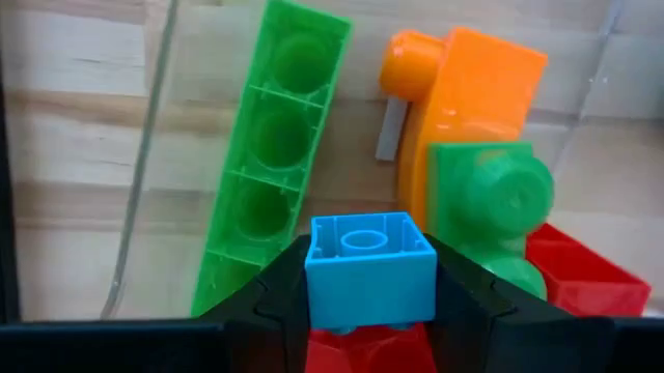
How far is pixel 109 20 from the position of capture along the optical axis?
0.157m

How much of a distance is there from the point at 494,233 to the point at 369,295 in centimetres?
5.1

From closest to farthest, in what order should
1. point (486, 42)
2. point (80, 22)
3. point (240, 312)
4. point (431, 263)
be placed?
1. point (240, 312)
2. point (431, 263)
3. point (486, 42)
4. point (80, 22)

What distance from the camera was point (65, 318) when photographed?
0.587 ft

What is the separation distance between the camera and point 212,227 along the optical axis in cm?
12.6

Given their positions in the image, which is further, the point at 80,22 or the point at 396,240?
the point at 80,22

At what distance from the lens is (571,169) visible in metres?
0.168

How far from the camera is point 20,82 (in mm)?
161

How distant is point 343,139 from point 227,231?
0.230 feet

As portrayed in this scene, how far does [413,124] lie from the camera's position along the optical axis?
142mm

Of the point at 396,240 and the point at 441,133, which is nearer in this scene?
the point at 396,240

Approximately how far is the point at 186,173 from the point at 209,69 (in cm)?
5.2

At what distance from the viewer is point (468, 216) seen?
0.109 meters

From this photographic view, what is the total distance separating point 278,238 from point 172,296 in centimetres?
8.5

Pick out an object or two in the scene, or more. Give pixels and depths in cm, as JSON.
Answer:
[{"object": "long green brick", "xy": [271, 155], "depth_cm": 13.0}, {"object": "small light-blue block", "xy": [370, 270], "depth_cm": 8.0}]

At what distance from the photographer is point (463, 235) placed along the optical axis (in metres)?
0.114

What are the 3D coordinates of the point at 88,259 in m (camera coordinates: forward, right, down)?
(0.174, -0.129, 0.037)

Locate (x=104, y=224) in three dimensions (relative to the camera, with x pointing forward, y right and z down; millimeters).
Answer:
(171, -118, 18)
